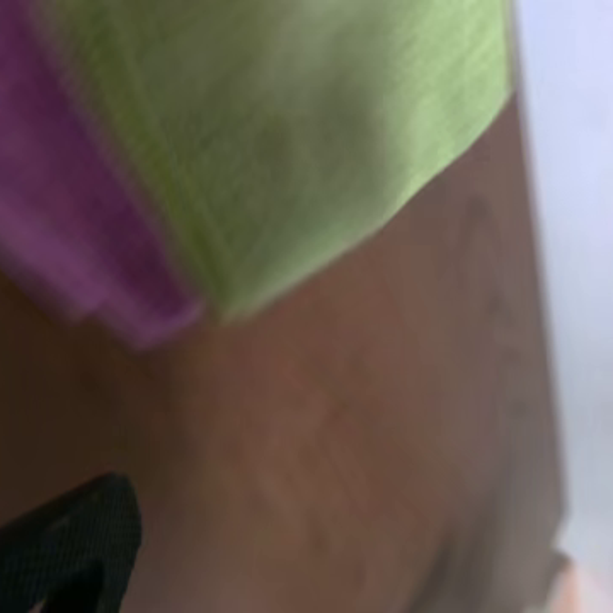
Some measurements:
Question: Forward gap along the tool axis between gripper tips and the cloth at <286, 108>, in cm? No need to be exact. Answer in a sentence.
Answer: Along where the gripper points, the separation between its tips and the cloth at <286, 108> is 10 centimeters.

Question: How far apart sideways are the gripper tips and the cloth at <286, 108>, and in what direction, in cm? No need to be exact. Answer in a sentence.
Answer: The arm's lateral step to align the jaws with the cloth at <286, 108> is 3 centimeters left.

